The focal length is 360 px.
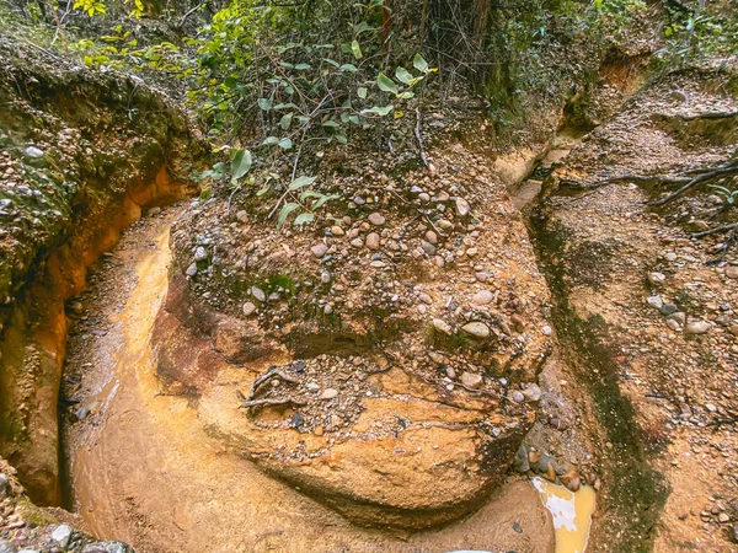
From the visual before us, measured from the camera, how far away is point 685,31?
426cm

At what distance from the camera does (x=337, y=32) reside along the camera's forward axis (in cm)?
246

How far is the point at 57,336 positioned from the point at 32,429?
0.83 metres

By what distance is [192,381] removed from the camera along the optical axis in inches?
95.0

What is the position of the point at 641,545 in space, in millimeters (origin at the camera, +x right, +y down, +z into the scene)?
(1343, 1325, 1770)

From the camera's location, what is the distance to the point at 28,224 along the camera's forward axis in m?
2.54

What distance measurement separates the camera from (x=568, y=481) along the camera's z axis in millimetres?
2184

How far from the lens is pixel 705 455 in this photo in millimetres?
1886

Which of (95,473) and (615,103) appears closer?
(95,473)

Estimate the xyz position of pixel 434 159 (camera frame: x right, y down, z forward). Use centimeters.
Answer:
(47, -85, 259)

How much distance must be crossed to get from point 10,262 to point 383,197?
2.45m

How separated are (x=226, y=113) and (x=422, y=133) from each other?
1529 millimetres

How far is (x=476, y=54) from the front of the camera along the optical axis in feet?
9.52

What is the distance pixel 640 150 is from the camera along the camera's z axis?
11.8 feet

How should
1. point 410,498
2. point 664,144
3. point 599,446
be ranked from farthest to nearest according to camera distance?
point 664,144 > point 599,446 > point 410,498

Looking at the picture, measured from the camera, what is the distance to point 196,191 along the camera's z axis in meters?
4.87

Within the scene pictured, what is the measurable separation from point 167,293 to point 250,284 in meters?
0.89

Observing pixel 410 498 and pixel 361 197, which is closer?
pixel 410 498

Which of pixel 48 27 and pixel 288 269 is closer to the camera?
pixel 288 269

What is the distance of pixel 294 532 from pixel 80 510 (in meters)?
1.28

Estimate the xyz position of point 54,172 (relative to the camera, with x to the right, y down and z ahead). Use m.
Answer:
(-2.58, -0.85, 2.94)

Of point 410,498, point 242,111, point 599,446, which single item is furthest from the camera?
point 242,111

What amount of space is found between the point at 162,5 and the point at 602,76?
277 inches
